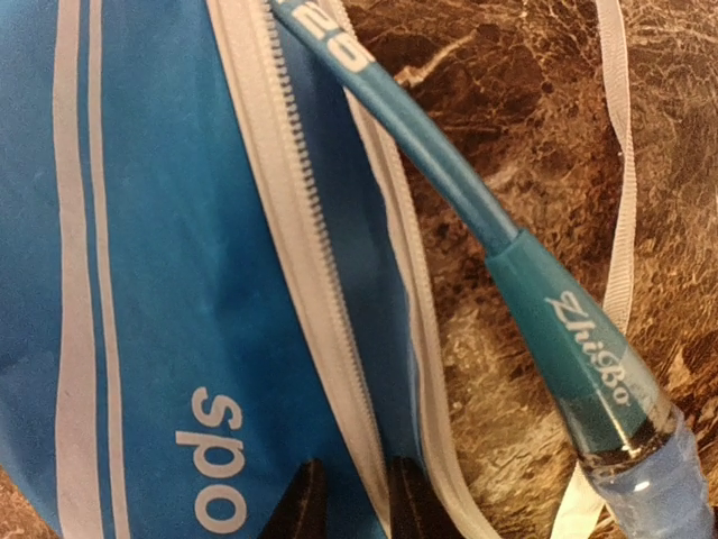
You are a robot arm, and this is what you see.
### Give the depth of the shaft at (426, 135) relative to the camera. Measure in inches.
2.6

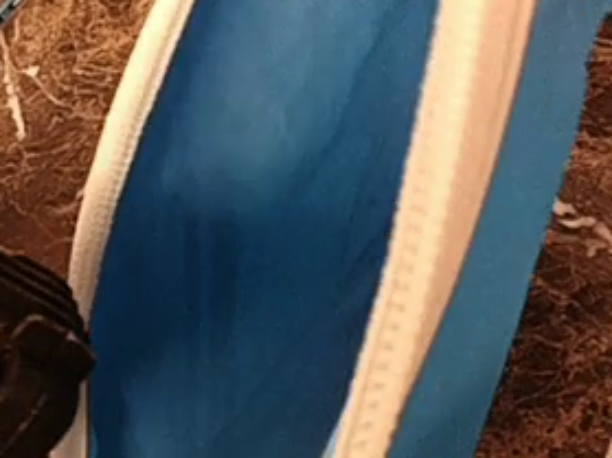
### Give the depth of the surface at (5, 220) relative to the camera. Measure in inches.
12.5

